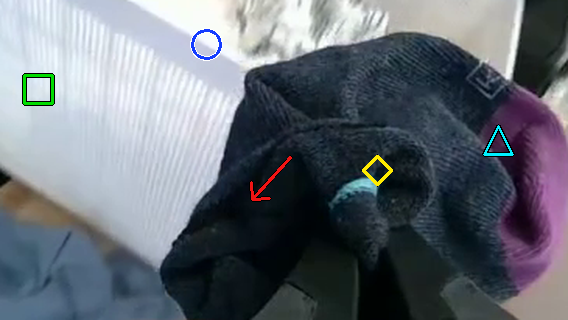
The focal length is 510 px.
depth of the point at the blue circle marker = 21.4 centimetres.
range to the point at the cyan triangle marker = 12.3 centimetres.
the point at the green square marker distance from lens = 28.8 centimetres.
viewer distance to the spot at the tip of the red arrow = 11.0 centimetres.
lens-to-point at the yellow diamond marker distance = 10.3 centimetres.
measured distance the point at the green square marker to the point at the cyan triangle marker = 25.6 centimetres.
